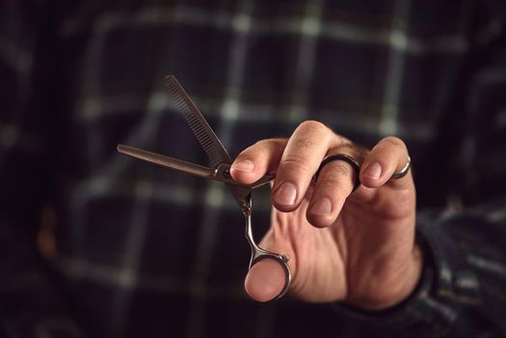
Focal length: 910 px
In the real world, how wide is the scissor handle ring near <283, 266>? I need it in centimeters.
2.6cm or so.
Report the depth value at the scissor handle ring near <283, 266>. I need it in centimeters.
Its depth is about 56.6cm.
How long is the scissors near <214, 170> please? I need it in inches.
Probably 6.0in.
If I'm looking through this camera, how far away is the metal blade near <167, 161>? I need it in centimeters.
I'd say 55.2cm.
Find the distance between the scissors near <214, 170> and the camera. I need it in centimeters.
Roughly 57.0cm from the viewpoint.
